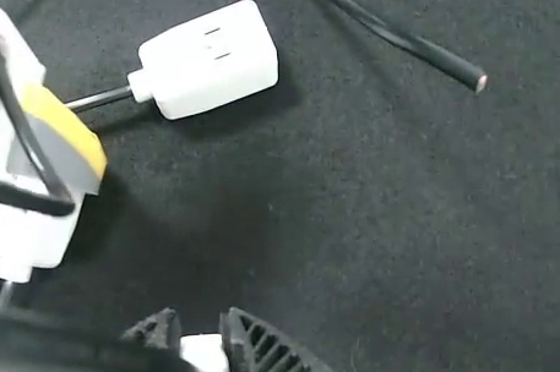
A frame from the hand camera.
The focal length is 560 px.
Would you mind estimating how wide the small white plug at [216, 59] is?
33 mm.
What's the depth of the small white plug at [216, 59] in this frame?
207 mm.
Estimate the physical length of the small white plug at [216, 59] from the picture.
56 mm.
